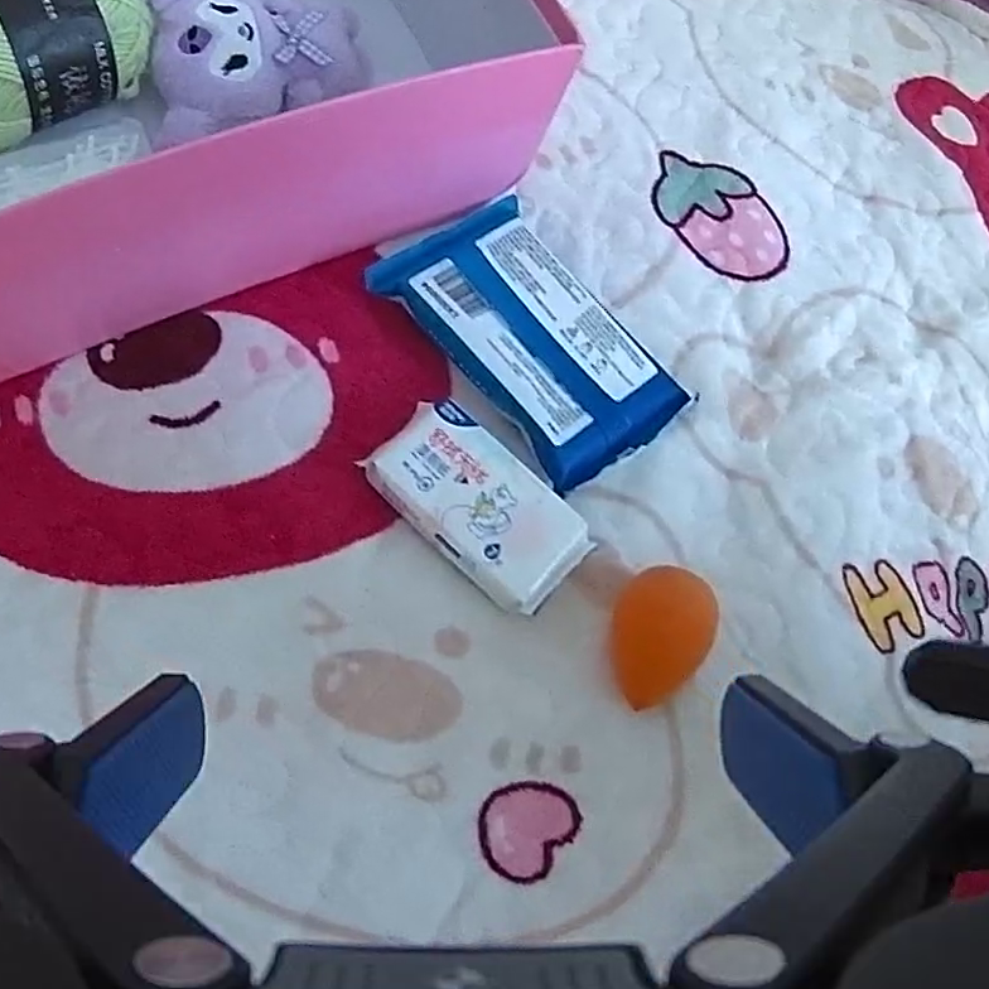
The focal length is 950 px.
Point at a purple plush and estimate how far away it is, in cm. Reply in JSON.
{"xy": [231, 58], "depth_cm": 37.4}
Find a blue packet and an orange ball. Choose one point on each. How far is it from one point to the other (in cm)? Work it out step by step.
Blue packet: pixel (505, 308), depth ≈ 38.0 cm
Orange ball: pixel (666, 609), depth ≈ 33.2 cm
Difference across the image ≈ 12.9 cm
Depth difference = 38.0 - 33.2 = 4.8 cm
Total distance = √(difference across the image² + depth difference²) = √(12.9² + 4.8²) = 13.8 cm
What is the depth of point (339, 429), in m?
0.37
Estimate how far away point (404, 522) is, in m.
0.36
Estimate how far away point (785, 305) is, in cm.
42.7
